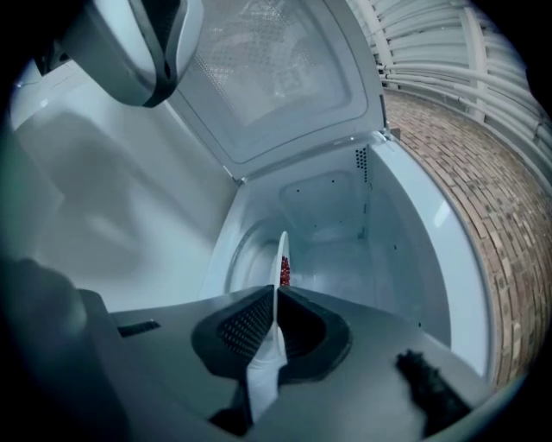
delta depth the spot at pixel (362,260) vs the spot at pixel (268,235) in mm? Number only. 65
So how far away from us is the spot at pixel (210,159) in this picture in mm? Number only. 180
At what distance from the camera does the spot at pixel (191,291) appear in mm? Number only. 127
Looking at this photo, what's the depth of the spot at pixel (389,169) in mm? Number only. 94
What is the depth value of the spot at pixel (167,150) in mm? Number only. 123
